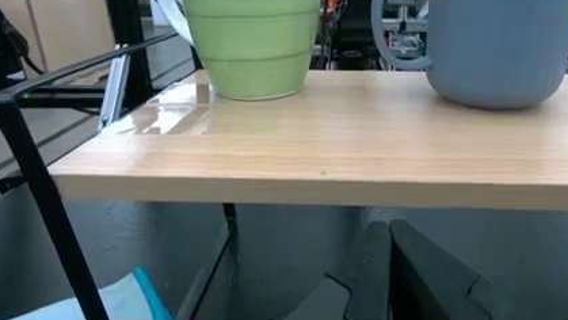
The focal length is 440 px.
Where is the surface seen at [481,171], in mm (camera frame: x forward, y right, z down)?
(179, 85, 5)

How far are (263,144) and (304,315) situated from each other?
0.163 m

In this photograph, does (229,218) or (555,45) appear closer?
(555,45)

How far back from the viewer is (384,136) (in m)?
0.222

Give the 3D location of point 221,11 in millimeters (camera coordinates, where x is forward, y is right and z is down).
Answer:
(258, -35, -85)

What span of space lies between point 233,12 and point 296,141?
9.0cm

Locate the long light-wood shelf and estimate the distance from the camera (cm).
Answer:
[423, 141], 21.2 cm

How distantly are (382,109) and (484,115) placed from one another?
5.9cm

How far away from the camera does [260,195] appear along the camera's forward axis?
0.190 m

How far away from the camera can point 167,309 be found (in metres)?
0.345

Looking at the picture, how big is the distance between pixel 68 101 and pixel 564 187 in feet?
2.873

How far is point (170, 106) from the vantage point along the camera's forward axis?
28.2 cm

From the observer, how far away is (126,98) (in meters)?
0.787

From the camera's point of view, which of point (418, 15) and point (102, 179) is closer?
point (102, 179)

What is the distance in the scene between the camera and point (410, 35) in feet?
7.638

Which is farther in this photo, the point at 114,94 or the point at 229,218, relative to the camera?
the point at 114,94

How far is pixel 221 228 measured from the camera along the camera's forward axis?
44.3 cm

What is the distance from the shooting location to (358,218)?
17.42 inches
